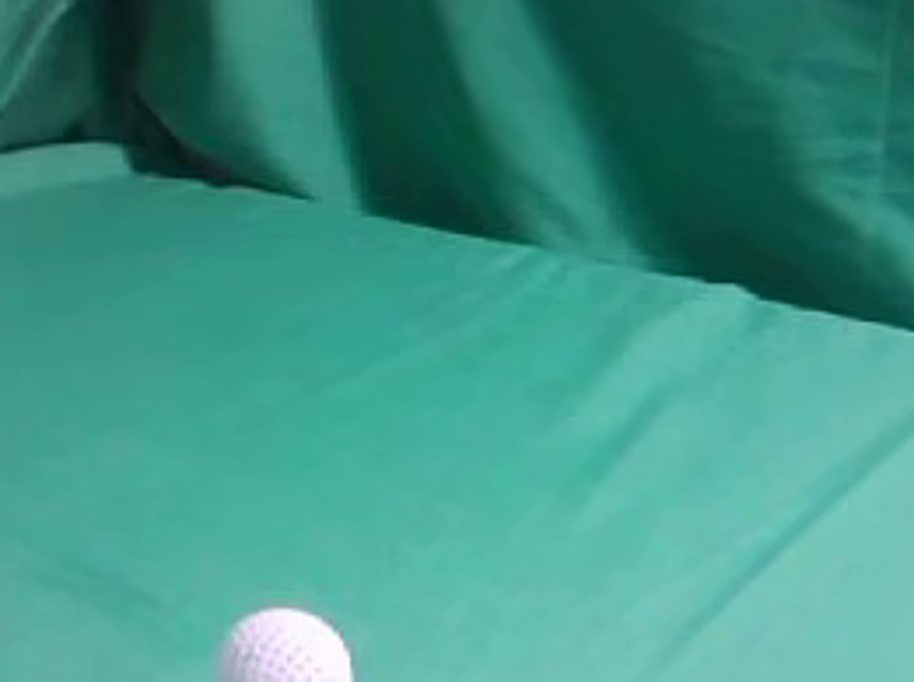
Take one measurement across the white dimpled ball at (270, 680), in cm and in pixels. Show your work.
Real size ≈ 3.7 cm
Edge pixels: (218, 680), (351, 680)
Size in pixels = 351 - 218 = 133 px
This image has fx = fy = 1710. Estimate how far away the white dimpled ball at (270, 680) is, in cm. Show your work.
Depth = focal length * real size / size in pixels = 1710 * 3.7 / 133 = 47.6 cm
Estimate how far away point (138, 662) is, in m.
0.542
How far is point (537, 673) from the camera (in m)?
0.528
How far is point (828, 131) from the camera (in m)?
0.776
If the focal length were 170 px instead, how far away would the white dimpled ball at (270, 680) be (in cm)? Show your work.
Depth = focal length * real size / size in pixels = 170 * 3.7 / 133 = 4.7 cm
